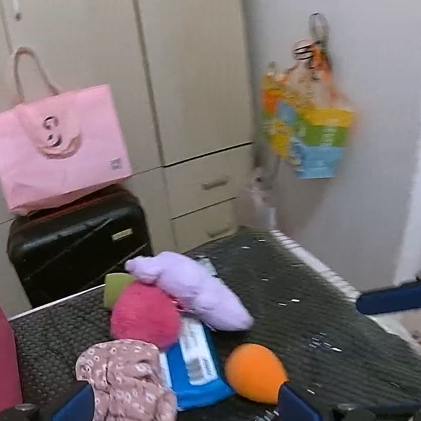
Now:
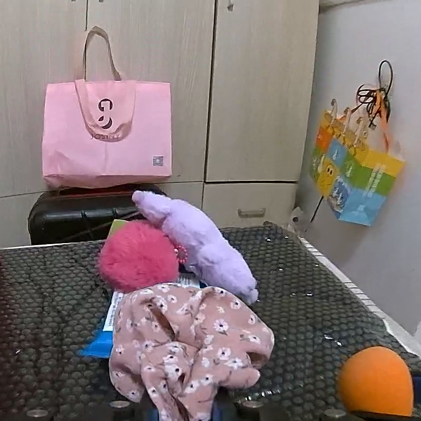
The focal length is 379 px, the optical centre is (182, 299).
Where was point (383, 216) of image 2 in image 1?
[344, 166]
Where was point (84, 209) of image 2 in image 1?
[57, 230]
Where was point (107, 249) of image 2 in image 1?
[116, 319]
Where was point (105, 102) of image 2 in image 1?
[50, 120]
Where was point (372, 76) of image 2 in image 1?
[305, 30]
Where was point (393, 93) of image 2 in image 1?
[331, 44]
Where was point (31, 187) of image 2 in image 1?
[0, 219]
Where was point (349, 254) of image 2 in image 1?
[317, 205]
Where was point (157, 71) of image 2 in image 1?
[88, 73]
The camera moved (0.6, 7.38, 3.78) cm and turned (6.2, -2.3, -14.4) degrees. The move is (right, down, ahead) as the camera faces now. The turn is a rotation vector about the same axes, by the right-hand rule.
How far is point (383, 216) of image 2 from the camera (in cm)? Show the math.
In image 1: (344, 166)
Lens distortion: too large to triangulate
Estimated depth ≈ 82.0 cm
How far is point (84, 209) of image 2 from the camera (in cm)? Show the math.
In image 1: (57, 230)
Lens distortion: too large to triangulate
Estimated depth ≈ 83.5 cm
